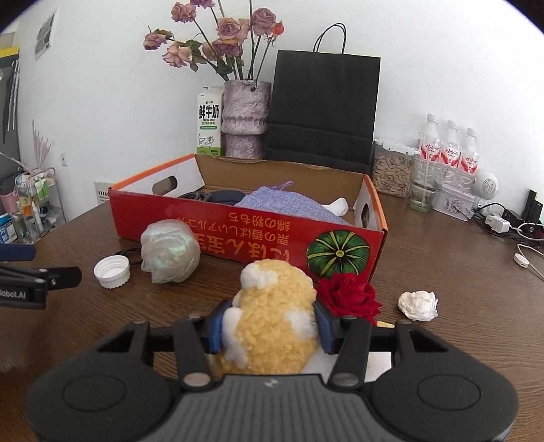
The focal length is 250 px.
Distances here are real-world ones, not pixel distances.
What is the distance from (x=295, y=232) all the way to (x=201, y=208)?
97 mm

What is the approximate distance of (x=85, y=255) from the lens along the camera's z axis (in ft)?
0.873

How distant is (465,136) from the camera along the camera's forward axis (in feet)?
1.600

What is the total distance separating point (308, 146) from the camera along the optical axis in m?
0.570

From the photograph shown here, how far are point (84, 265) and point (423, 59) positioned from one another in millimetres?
836

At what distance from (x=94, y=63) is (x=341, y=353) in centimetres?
142.6

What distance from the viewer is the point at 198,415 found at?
42mm

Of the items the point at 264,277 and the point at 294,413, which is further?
the point at 264,277

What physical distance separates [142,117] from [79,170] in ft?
2.145

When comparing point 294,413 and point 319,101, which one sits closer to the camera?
point 294,413

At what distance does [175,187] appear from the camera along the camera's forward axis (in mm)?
406

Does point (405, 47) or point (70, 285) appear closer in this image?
point (70, 285)

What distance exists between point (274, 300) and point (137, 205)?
23.1 cm

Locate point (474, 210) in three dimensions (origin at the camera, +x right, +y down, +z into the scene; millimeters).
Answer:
(544, -95, 516)

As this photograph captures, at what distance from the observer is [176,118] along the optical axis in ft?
2.508

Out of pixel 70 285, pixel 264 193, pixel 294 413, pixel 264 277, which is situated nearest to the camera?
pixel 294 413

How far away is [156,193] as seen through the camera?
1.192 feet

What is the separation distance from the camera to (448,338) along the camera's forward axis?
0.189 m

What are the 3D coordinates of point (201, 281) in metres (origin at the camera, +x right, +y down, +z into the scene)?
(-0.071, 0.036, 0.247)

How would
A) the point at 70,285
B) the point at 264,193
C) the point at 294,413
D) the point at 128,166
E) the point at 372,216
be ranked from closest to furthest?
the point at 294,413 < the point at 70,285 < the point at 372,216 < the point at 264,193 < the point at 128,166

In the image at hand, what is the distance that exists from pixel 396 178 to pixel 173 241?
523mm

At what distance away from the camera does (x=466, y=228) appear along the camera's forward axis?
1.426ft

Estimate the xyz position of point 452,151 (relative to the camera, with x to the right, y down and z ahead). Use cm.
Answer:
(46.0, -24.0, 49.3)
